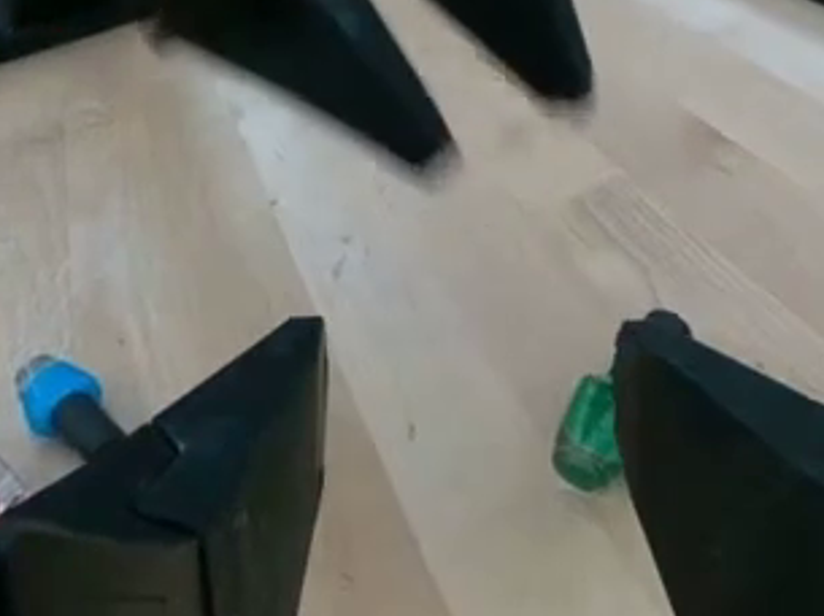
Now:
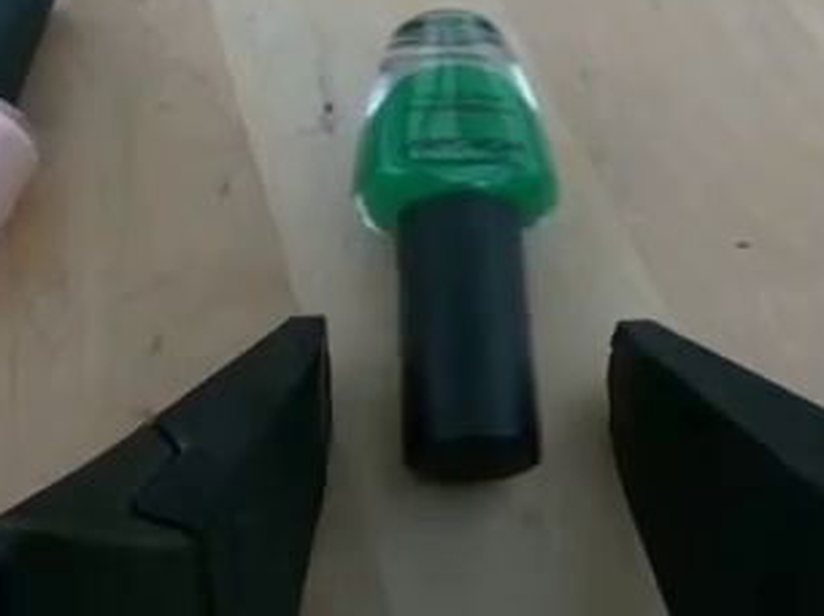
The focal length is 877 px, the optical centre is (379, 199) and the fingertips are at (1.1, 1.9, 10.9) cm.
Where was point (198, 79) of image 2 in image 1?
[347, 425]
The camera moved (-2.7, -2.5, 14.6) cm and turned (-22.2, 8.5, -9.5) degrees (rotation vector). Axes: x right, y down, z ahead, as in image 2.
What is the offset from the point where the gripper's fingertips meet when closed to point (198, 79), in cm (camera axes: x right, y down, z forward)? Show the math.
Match in image 1: (347, 425)
Lens distortion: small, but there's too little parallax to triangulate reliably
Depth by eye: about 13.5 cm
Right of the camera = (x - centre x) * depth / focal length = (198 - 379) * 13.5 / 877 = -2.8 cm
Down from the camera = (y - centre y) * depth / focal length = (79 - 199) * 13.5 / 877 = -1.8 cm
From the fingertips = (right, down, depth) - fingertips = (-2.8, -1.8, 13.5) - (1.1, 1.9, 10.9) = (-3.9, -3.7, 2.6) cm
Between the fingers? no
